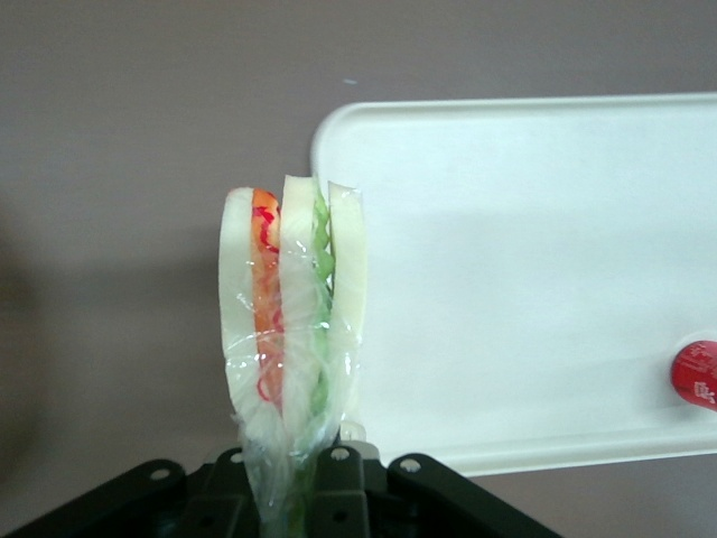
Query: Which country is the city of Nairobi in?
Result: Nairobi is in Kenya.
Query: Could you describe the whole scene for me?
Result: A sandwich in clear wrapping, with white bread and red and green fillings, is held upright by a black gripper at the bottom of the view. Behind it, a white tray with rounded corners rests on a plain greyish surface. A red object with pale markings sits on the tray, partly cut off by the right edge of the photo.
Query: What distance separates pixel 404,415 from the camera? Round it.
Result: Roughly 32cm.
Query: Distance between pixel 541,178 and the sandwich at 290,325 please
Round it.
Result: Roughly 25cm.
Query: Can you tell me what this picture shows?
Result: A black gripper is holding a plastic-wrapped sandwich beside a white tray with a red object at its right side.
